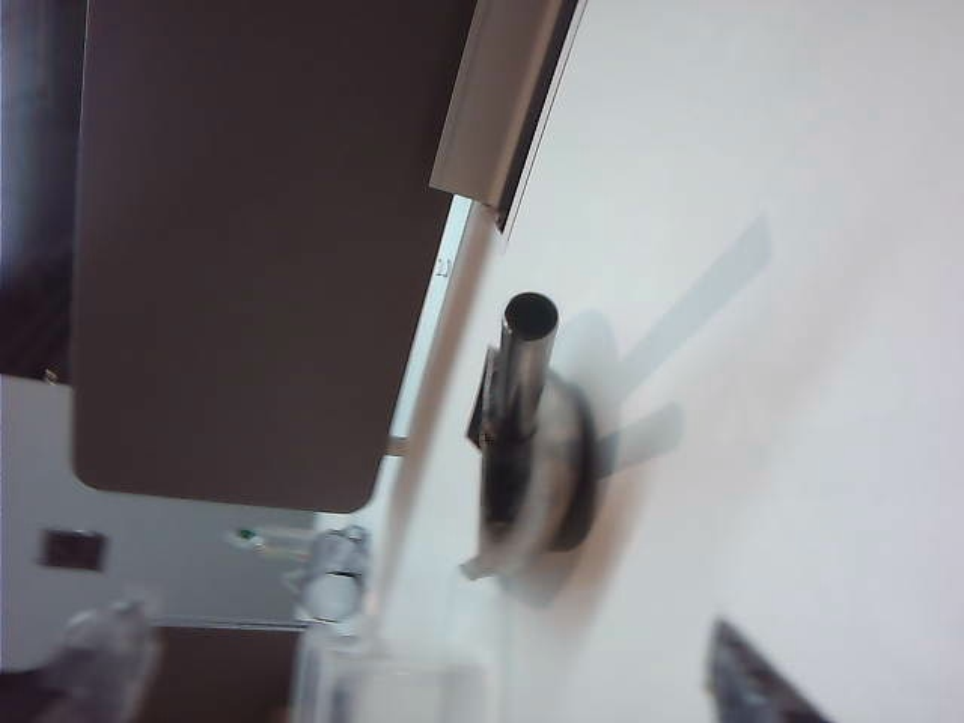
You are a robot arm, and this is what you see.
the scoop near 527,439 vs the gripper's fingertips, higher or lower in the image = Higher.
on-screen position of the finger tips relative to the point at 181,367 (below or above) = Below.
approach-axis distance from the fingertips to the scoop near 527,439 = 7.2 in.
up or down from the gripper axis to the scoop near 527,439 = Down.
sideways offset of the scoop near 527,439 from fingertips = Right: 0.9 in.
